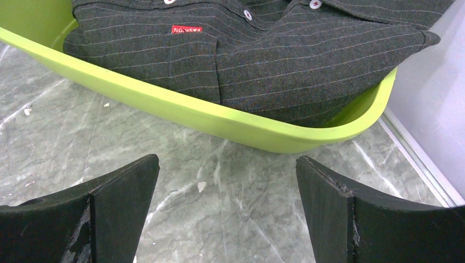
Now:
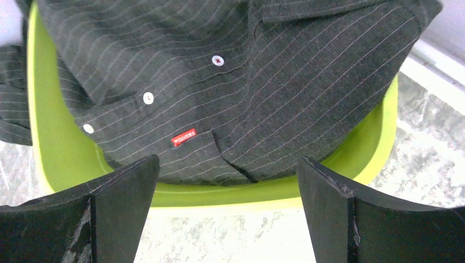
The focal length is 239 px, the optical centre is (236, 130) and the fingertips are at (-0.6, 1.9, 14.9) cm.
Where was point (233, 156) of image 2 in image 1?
[226, 62]
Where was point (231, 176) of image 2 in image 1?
[203, 95]
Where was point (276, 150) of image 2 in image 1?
[271, 78]
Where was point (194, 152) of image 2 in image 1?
[188, 43]
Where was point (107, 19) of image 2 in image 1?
out of view
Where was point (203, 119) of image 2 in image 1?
[215, 28]
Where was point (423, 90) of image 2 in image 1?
[390, 141]
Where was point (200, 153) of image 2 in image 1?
[194, 46]
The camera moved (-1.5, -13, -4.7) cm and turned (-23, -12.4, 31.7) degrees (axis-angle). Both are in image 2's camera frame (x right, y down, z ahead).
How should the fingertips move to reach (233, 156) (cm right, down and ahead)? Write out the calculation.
Match in image 1: (226, 62)
Lens distortion: small
Corrected for the turn = (226, 62) rotated by (23, 12.4, -31.7) degrees = (207, -52)
Shift in y = -52 - 156 = -208 px
Pixels from centre = -52 - 130 = -182 px
Depth = (focal length × move down - pixels from centre × move ahead) / shift = (239 × (-13) - (-182) × (-4.7)) / (-208) = (-3107 - 855.4) / (-208) = -3962.4 / (-208) = 19.1 cm
Right of the camera = (x - centre x) × depth / focal length = (233 - 236) × 19.1 / 239 = -0.2 cm
Down from the camera = (y - centre y) × depth / focal length = (156 - 130) × 19.1 / 239 = 2.1 cm
From the fingertips = (right, down, depth) - fingertips = (-0.2, 2.1, 19.1) - (-0.6, 1.9, 14.9) = (0.4, 0.2, 4.2) cm
Between the fingers? no
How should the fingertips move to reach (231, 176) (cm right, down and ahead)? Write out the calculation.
Match in image 1: (203, 95)
Lens distortion: small
Corrected for the turn = (203, 95) rotated by (23, 12.4, -31.7) degrees = (209, 4)
Shift in y = 4 - 176 = -172 px
Pixels from centre = 4 - 130 = -126 px
Depth = (focal length × move down - pixels from centre × move ahead) / shift = (239 × (-13) - (-126) × (-4.7)) / (-172) = (-3107 - 592.2) / (-172) = -3699.2 / (-172) = 21.5 cm
Right of the camera = (x - centre x) × depth / focal length = (231 - 236) × 21.5 / 239 = -0.4 cm
Down from the camera = (y - centre y) × depth / focal length = (176 - 130) × 21.5 / 239 = 4.1 cm
From the fingertips = (right, down, depth) - fingertips = (-0.4, 4.1, 21.5) - (-0.6, 1.9, 14.9) = (0.2, 2.2, 6.6) cm
Between the fingers? no
